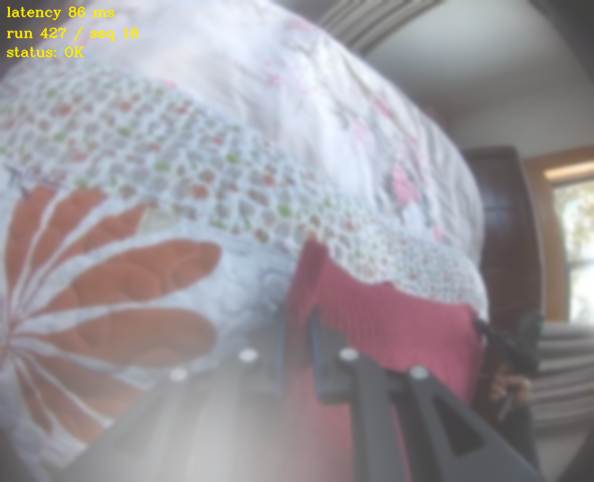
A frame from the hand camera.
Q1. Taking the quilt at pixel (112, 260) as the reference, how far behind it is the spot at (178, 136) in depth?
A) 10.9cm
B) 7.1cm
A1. B) 7.1cm

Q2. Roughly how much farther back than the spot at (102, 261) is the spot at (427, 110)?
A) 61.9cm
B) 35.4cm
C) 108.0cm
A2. C) 108.0cm

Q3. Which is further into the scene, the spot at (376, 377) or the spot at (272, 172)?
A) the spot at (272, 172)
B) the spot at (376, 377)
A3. A) the spot at (272, 172)

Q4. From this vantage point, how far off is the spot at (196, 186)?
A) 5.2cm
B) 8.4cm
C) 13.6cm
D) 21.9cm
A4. C) 13.6cm

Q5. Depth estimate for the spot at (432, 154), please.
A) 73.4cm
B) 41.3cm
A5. A) 73.4cm

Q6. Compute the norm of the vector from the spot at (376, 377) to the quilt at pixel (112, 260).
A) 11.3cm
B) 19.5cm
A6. A) 11.3cm

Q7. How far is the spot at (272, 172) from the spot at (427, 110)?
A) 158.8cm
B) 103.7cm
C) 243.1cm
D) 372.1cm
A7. A) 158.8cm

